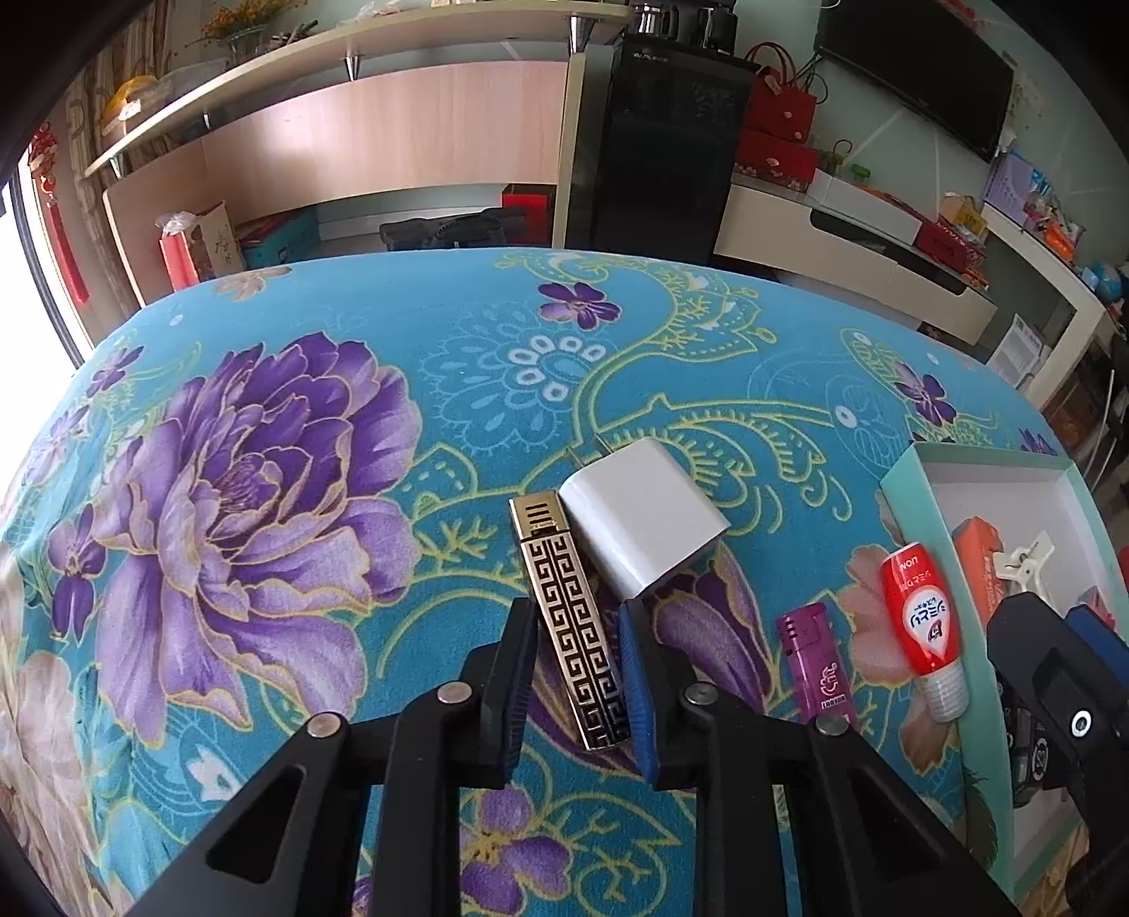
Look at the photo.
- If this photo were turned upside down, would the gold patterned lighter show up to the right or left of the red-and-white tube?
- right
- Between the gold patterned lighter and the red-and-white tube, which would max() with key set to pixel x return, the gold patterned lighter or the red-and-white tube?
- the red-and-white tube
